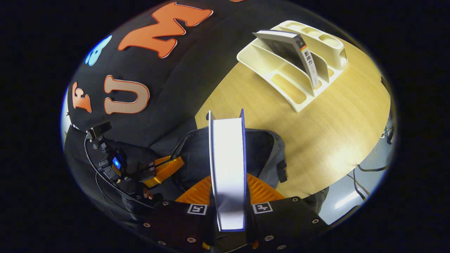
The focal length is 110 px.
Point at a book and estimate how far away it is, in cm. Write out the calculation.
Position in the image: (227, 129)
Endpoints: (210, 171), (246, 170)
Size in the image = √((246 - 210)² + (171 - 170)²) = 36 px
Real size ≈ 3.7 cm
Distance = focal length · real size / size in the image = 110 · 3.7 / 36 = 11.3 cm
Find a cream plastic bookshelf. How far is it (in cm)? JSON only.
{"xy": [286, 77], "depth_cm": 34.5}
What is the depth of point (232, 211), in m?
0.097
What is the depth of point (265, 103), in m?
0.424
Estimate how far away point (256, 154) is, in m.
0.388
